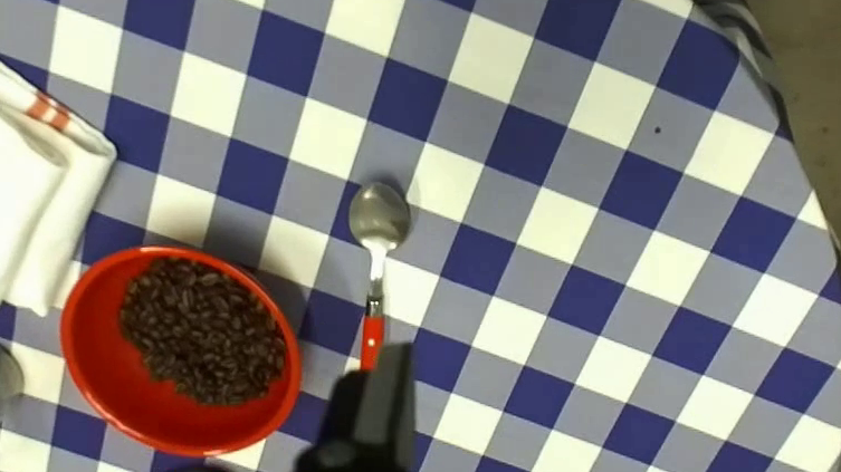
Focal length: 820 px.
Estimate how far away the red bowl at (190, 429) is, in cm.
59.2
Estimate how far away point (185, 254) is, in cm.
51.3
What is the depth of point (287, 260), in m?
0.570
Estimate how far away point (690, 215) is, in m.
0.538
